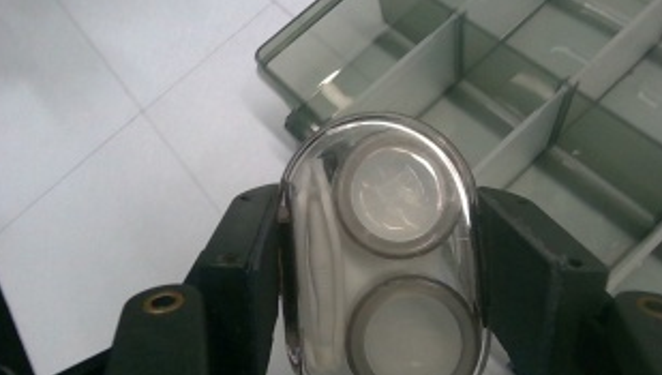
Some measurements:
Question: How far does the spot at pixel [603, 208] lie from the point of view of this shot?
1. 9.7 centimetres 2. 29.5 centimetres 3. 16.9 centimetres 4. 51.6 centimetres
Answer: 3

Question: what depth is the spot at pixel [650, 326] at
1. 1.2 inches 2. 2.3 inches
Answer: 2

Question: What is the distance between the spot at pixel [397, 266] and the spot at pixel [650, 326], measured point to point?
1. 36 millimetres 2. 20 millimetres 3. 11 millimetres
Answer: 1

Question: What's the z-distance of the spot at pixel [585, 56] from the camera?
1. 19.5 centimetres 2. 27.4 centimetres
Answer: 1

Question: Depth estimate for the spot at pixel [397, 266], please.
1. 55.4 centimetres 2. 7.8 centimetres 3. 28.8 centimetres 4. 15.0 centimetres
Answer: 2

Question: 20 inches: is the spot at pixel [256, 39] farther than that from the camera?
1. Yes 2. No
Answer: 2

